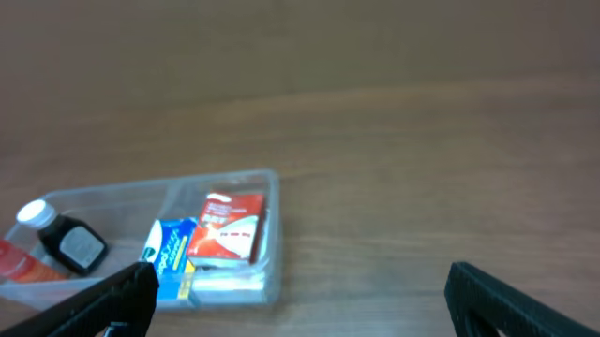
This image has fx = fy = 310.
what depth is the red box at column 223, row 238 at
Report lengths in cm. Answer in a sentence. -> From where the picture was taken, the red box at column 223, row 238 is about 32.9 centimeters away.
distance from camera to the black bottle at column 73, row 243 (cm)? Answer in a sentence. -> The distance between the lens and the black bottle at column 73, row 243 is 38.1 centimeters.
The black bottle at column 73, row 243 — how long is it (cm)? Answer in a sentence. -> Physically, the black bottle at column 73, row 243 is about 11.6 centimeters in length.
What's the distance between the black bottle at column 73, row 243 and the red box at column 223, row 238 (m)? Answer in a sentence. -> The Euclidean distance from the black bottle at column 73, row 243 to the red box at column 223, row 238 measures 0.211 meters.
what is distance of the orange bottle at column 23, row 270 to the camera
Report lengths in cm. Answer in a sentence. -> The distance between the lens and the orange bottle at column 23, row 270 is 33.4 centimeters.
